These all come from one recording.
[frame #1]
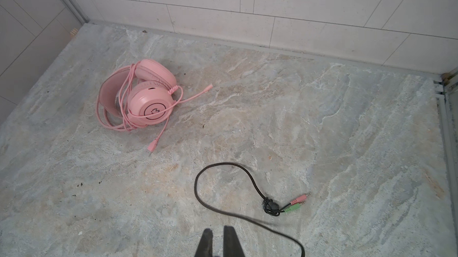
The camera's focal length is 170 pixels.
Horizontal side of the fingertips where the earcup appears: left
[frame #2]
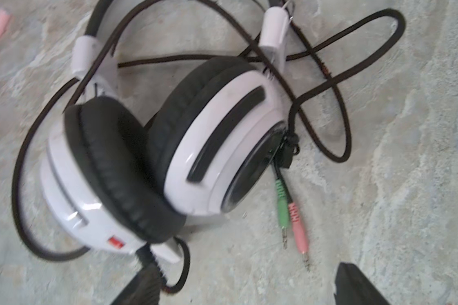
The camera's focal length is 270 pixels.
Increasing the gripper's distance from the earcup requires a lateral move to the right.
